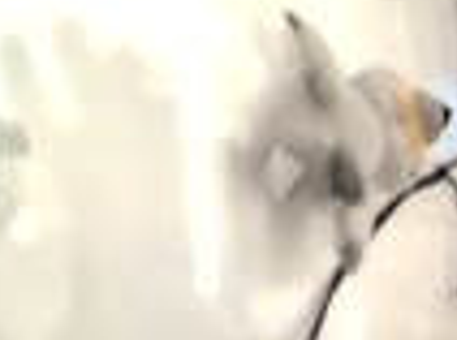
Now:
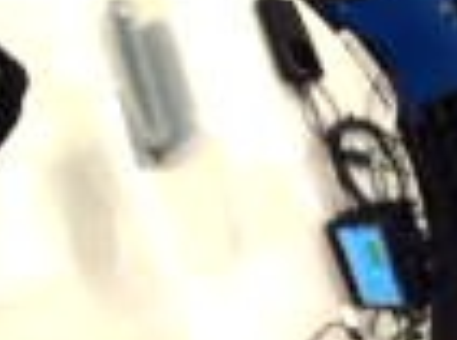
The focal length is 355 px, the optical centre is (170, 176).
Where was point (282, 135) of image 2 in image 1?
out of view
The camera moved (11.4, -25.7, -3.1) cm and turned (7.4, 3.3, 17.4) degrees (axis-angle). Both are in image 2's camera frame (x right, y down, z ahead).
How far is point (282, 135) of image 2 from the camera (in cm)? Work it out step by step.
In image 1: out of view, so can't triangulate
Depth by eye ≈ 39.6 cm
